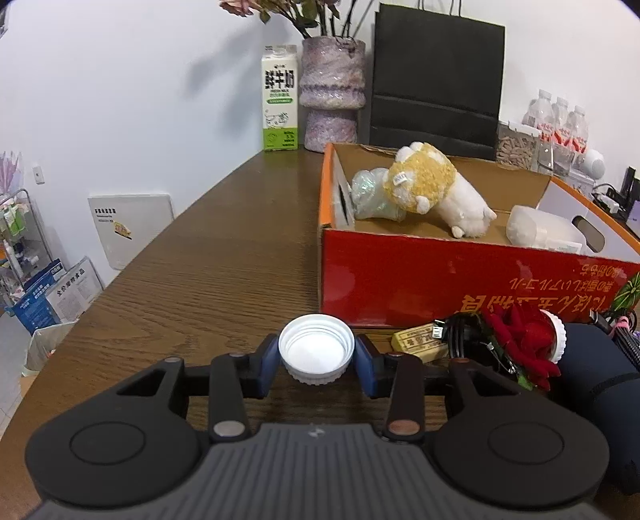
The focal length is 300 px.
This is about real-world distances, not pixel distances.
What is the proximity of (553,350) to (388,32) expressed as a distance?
56.9 centimetres

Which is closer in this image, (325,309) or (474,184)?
(325,309)

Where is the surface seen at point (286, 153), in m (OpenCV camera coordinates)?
(-0.064, -0.233, 0.577)

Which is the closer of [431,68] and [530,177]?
[530,177]

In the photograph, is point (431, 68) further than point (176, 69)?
No

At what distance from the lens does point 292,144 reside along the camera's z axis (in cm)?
59.7

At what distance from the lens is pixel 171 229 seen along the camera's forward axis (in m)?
0.311

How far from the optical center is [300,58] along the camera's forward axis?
0.508 m

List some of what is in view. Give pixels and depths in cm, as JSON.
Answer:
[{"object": "milk carton", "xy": [280, 96], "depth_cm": 53.6}, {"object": "white cap", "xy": [316, 352], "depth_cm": 13.6}, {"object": "red cardboard box", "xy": [420, 280], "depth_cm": 16.2}, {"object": "red rose", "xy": [520, 344], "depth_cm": 12.6}, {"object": "wooden table", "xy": [224, 272], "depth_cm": 24.6}]

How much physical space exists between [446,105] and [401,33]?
0.167 metres

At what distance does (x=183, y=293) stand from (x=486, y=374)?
215 mm

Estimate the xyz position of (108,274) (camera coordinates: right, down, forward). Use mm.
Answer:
(-934, 30, 1099)

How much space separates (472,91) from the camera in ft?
1.454

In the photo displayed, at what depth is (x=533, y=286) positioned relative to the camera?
0.523 ft

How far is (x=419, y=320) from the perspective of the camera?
0.182m

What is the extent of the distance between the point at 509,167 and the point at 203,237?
0.395 metres

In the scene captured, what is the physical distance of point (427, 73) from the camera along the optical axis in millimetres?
450

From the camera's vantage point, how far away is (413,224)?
317mm
